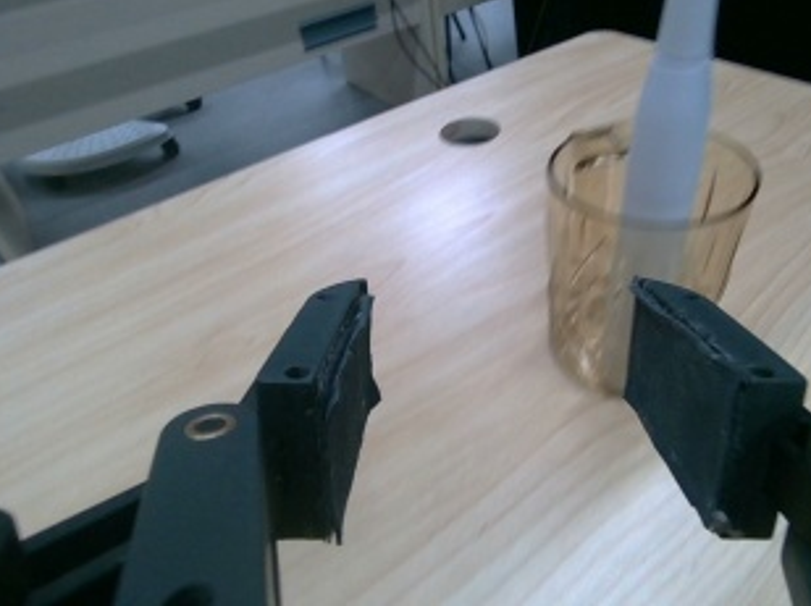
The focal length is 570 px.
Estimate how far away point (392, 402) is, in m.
0.272
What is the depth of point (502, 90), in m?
0.519
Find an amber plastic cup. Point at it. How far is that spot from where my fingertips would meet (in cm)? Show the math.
Where the fingertips would meet: pixel (489, 329), depth ≈ 11.4 cm
Amber plastic cup: pixel (597, 232), depth ≈ 20.4 cm
Forward = object depth − fingertip depth = 20.4 − 11.4 = 9.0 cm
Right of the fingertips ≈ 4.6 cm
Down from the fingertips ≈ -2.9 cm
Total distance = √(forward² + right² + down²) = √(9.0² + 4.6² + (-2.9)²) = 10.5 cm
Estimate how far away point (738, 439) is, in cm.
7.2
